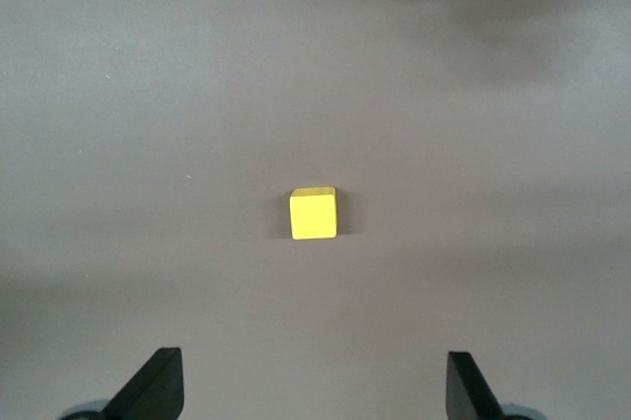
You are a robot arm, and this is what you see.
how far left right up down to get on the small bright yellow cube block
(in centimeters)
2.7 cm to the left; 1.3 cm up

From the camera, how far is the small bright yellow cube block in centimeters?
49.9 cm

